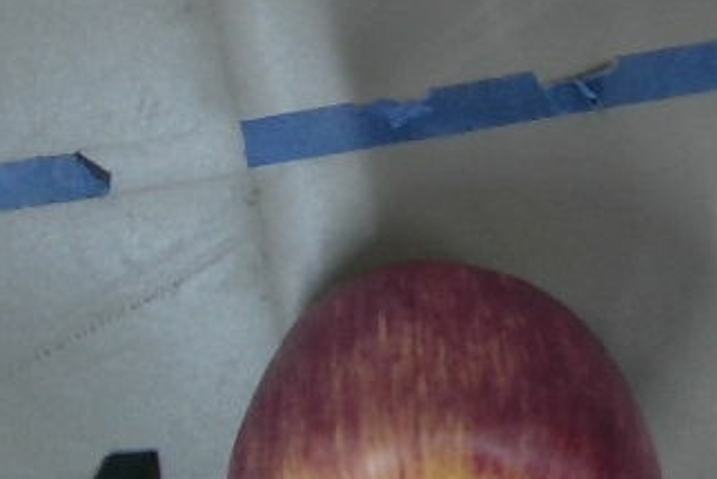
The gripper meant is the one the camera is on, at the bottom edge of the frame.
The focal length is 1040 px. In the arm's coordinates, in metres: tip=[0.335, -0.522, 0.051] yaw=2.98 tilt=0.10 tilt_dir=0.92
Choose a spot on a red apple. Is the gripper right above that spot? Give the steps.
Red apple: at (446, 462)
Where the gripper would land: (470, 468)
Error right in the image ≈ -0.004 m
Error up in the image ≈ 0.004 m
Image right, in the arm's axes = (cos(yaw), sin(yaw)) = (cos(2.98), sin(2.98)) = (-0.987, 0.161)
Image up, in the arm's axes = (-sin(yaw), cos(yaw)) = (-0.161, -0.987)
Move = error right * image right + error up * image up = -0.004 * (-0.987, 0.161) + 0.004 * (-0.161, -0.987) = (0.003, -0.005) m
New position = tip + move = (0.335, -0.522) + (0.003, -0.005) = (0.338, -0.527) m
Length of the move = sqrt(0.003^2 + (-0.005)^2) = 0.006 m
Lined up (within 0.02 m)? 0.006 < 0.02, so yes
